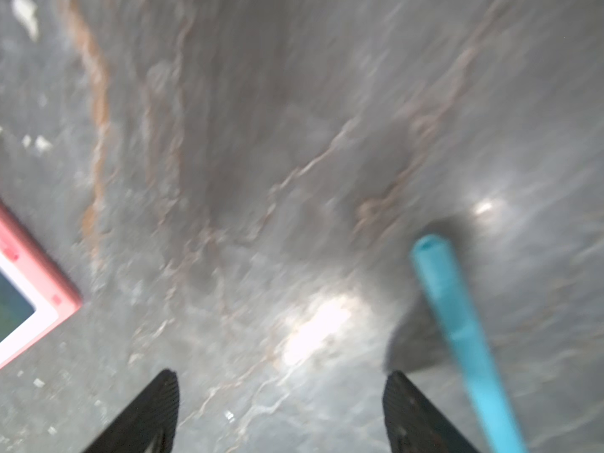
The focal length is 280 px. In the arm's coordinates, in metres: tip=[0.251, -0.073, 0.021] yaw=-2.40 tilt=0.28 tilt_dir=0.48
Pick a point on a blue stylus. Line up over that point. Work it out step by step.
Blue stylus: pixel (433, 257)
Where the gripper would land: (300, 349)
Gap right in the image ≈ 0.037 m
Gap up in the image ≈ 0.045 m
Image right, in the arm's axes = (cos(yaw), sin(yaw)) = (cos(-2.40), sin(-2.40)) = (-0.737, -0.675)
Image up, in the arm's axes = (-sin(yaw), cos(yaw)) = (0.675, -0.737)
Move = gap right × image right + gap up × image up = 0.037 × (-0.737, -0.675) + 0.045 × (0.675, -0.737) = (0.003, -0.058) m
New position = tip + move = (0.251, -0.073) + (0.003, -0.058) = (0.254, -0.131) m
Length of the move = √(0.003² + (-0.058)²) = 0.058 m
Lined up already (within 0.02 m)? 0.058 ≥ 0.02, so no
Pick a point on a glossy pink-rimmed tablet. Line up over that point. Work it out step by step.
Glossy pink-rimmed tablet: pixel (17, 264)
Where the gripper would land: (300, 349)
Gap right in the image ≈ -0.132 m
Gap up in the image ≈ 0.017 m
Image right, in the arm's axes = (cos(yaw), sin(yaw)) = (cos(-2.40), sin(-2.40)) = (-0.737, -0.675)
Image up, in the arm's axes = (-sin(yaw), cos(yaw)) = (0.675, -0.737)
Move = gap right × image right + gap up × image up = -0.132 × (-0.737, -0.675) + 0.017 × (0.675, -0.737) = (0.109, 0.077) m
New position = tip + move = (0.251, -0.073) + (0.109, 0.077) = (0.360, 0.004) m
Length of the move = √(0.109² + 0.077²) = 0.133 m
Lined up already (within 0.02 m)? 0.133 ≥ 0.02, so no
